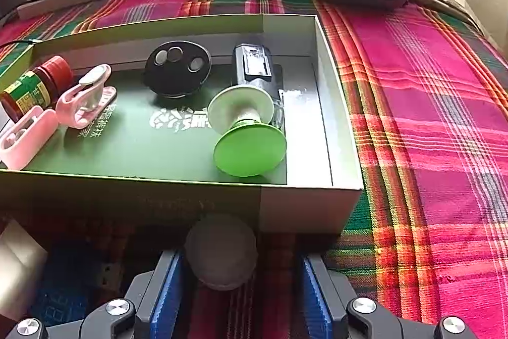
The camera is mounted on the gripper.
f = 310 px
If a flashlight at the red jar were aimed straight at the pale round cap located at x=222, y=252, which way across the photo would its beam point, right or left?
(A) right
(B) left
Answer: A
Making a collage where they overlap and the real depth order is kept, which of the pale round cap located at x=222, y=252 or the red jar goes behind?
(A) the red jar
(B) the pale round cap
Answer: A
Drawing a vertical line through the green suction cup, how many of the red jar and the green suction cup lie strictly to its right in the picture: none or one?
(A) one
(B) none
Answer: B
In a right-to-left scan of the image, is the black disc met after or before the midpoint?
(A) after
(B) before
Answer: A
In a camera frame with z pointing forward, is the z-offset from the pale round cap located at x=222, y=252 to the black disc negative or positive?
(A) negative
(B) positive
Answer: B
